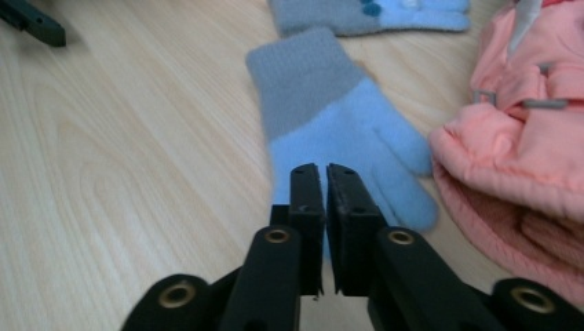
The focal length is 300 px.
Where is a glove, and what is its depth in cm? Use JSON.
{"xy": [334, 123], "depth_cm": 15.4}
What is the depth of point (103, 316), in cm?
12.4
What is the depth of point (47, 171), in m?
0.161
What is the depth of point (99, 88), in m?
0.189
